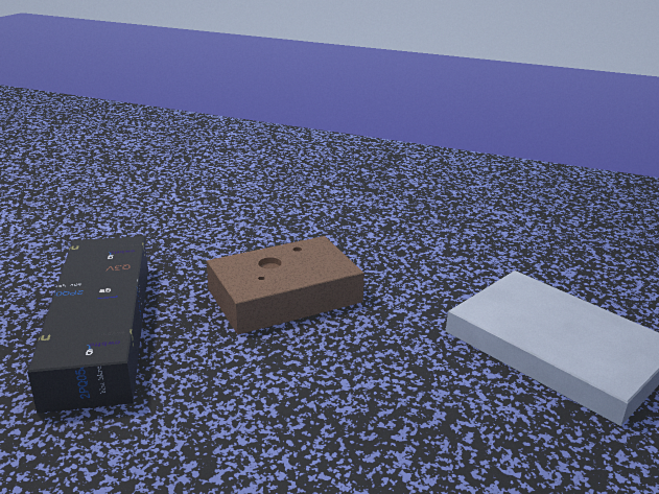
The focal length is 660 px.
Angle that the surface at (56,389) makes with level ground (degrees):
90
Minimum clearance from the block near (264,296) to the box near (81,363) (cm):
4
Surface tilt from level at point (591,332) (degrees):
0
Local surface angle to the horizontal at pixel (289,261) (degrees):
0
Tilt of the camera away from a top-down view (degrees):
62
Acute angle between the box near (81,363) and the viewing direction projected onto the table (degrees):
11
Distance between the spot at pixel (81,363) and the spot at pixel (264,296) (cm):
11
